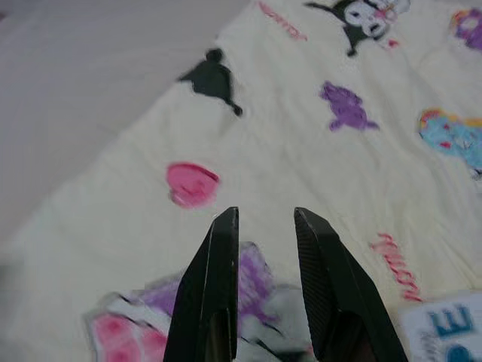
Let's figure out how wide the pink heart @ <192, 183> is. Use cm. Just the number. 5.8
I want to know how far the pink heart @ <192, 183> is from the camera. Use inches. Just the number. 14.6
